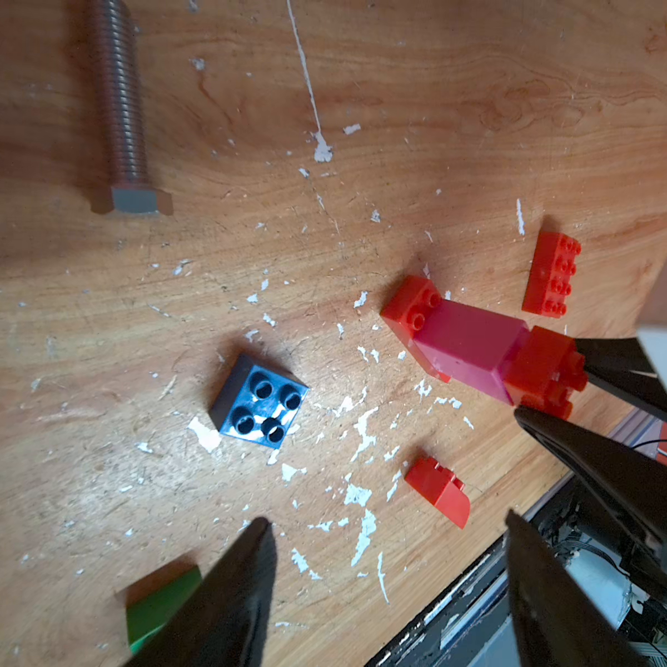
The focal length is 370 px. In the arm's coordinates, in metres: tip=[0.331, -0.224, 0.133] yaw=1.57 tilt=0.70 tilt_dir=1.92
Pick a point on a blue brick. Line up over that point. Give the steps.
Blue brick: at (257, 402)
Spot straight below the gripper: (251, 401)
Offset right in the picture ~ 0.003 m
Offset up in the picture ~ -0.001 m
Picture right, in the arm's axes = (cos(yaw), sin(yaw)) = (cos(1.57), sin(1.57)) = (0.001, 1.000)
Picture up, in the arm's axes = (-sin(yaw), cos(yaw)) = (-1.000, 0.001)
Move = offset right * picture right + offset up * picture up = 0.003 * (0.001, 1.000) + (-0.001) * (-1.000, 0.001) = (0.001, 0.003) m
Target = tip + move = (0.331, -0.224) + (0.001, 0.003) = (0.332, -0.221) m
Length of the move = sqrt(0.001**2 + 0.003**2) = 0.003 m
Lined up before moving (within 0.02 m)? 0.003 < 0.02, so yes
